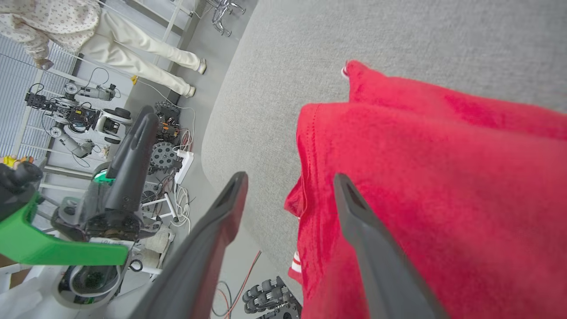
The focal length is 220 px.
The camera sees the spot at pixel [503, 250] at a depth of 95 mm.
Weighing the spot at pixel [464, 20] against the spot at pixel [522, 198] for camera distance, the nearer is the spot at pixel [522, 198].
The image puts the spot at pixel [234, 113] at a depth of 355 mm.
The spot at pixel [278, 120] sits 260 mm from the camera.
